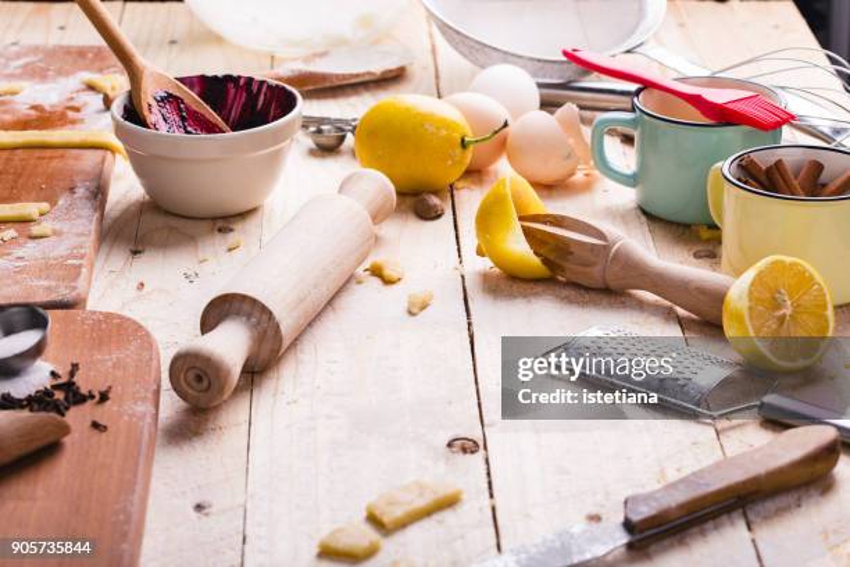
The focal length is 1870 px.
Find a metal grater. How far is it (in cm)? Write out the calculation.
Pixel: (672, 385)
Opposite edges: (547, 352), (759, 399)
Apparent span = sqrt((759 - 547)^2 + (399 - 352)^2) = 217 px
Physical span ≈ 12.9 cm
Distance from the camera = focal length * physical span / apparent span = 1870 * 12.9 / 217 = 111.2 cm
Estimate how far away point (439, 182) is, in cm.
136.9
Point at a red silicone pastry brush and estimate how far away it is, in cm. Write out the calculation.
Pixel: (693, 93)
Opposite edges: (563, 52), (793, 118)
Apparent span = sqrt((793 - 563)^2 + (118 - 52)^2) = 239 px
Physical span ≈ 16.4 cm
Distance from the camera = focal length * physical span / apparent span = 1870 * 16.4 / 239 = 128.3 cm
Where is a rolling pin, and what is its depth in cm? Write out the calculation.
Pixel: (281, 289)
Opposite edges: (181, 395), (386, 178)
Apparent span = sqrt((386 - 181)^2 + (395 - 178)^2) = 299 px
Physical span ≈ 18.2 cm
Distance from the camera = focal length * physical span / apparent span = 1870 * 18.2 / 299 = 113.8 cm
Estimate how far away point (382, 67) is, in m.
1.62
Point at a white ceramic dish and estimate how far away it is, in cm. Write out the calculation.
Pixel: (209, 164)
Opposite edges: (131, 164), (284, 164)
Apparent span = 284 - 131 = 153 px
Physical span ≈ 10.6 cm
Distance from the camera = focal length * physical span / apparent span = 1870 * 10.6 / 153 = 129.6 cm
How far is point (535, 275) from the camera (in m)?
1.23
